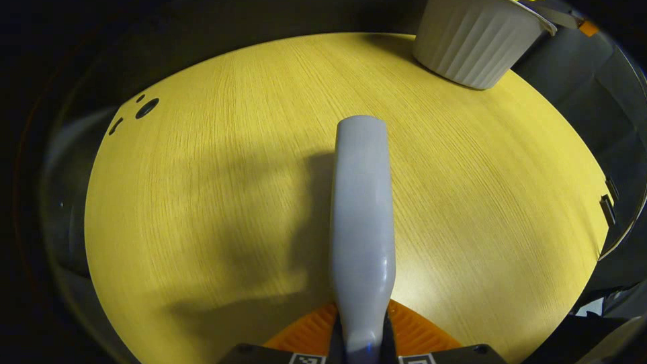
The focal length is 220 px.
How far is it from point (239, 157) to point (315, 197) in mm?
103

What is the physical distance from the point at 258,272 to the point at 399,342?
0.136m

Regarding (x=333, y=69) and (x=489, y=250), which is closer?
(x=489, y=250)

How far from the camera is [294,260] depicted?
0.561 ft

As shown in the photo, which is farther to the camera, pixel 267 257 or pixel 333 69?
pixel 333 69

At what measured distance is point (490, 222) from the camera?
0.564ft

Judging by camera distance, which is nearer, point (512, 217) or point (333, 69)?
point (512, 217)

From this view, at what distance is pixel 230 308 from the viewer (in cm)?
15.2

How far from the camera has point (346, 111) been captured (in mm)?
251

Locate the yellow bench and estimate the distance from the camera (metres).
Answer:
[204, 181], 0.216 metres

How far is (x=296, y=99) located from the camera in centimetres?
26.7

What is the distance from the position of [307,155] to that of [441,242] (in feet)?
0.538

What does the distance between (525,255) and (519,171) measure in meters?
0.131

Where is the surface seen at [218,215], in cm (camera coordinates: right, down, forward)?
(-10.8, 3.4, 19.6)

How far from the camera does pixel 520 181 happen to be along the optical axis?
0.193m

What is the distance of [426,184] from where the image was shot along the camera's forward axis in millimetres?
198

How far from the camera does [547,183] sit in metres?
0.188

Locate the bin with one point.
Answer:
[478,32]

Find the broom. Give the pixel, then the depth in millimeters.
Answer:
(362, 228), 96 millimeters

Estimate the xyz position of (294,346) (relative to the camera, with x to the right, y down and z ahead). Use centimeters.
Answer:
(-1.9, 8.5, 7.1)
